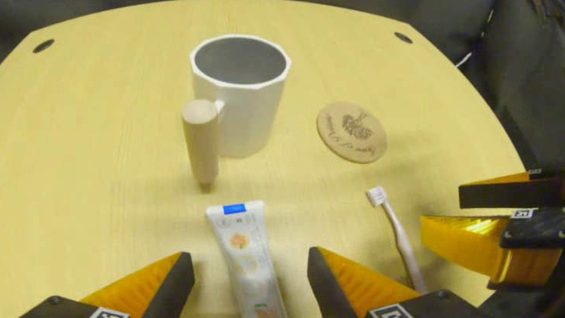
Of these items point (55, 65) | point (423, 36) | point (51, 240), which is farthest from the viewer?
point (423, 36)

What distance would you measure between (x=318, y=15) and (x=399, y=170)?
0.47 meters

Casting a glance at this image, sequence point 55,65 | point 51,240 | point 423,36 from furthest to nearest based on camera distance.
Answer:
point 423,36
point 55,65
point 51,240

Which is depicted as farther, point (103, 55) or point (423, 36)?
point (423, 36)

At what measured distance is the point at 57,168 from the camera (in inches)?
7.36

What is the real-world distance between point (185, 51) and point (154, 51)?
5.3 cm

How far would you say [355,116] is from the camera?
31.3cm

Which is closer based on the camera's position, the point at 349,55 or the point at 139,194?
the point at 139,194

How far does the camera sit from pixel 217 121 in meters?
0.15

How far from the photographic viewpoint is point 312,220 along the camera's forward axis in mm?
230

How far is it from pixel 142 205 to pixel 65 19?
0.72m

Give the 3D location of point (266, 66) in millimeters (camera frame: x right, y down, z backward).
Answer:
(-13, -101, -220)

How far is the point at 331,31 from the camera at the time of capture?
458mm

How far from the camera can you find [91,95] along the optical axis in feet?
0.81

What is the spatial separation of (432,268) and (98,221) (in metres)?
0.37

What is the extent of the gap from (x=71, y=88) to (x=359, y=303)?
42.4 centimetres

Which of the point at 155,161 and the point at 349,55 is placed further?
the point at 349,55

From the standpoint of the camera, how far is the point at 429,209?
26.7 centimetres

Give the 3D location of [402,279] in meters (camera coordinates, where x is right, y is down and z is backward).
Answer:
(0.136, 0.148, -0.213)

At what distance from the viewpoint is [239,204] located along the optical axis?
216 millimetres

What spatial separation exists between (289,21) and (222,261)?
516 millimetres

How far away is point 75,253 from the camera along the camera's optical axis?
0.496 feet

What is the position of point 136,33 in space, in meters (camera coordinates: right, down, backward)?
(-0.268, -0.273, -0.343)
